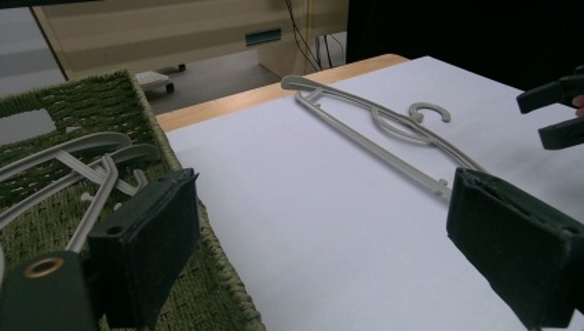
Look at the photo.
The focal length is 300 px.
[INFO] pixel (489, 231) depth estimate (cm): 7.8
[INFO] pixel (39, 14) z distance from camera (cm): 104.5
[INFO] farther item, pixel (15, 87) vs pixel (376, 213): pixel (15, 87)
[INFO] lens-to-pixel (215, 191) distance (cm): 34.3
[INFO] pixel (393, 279) distance from viewpoint (cm): 26.0
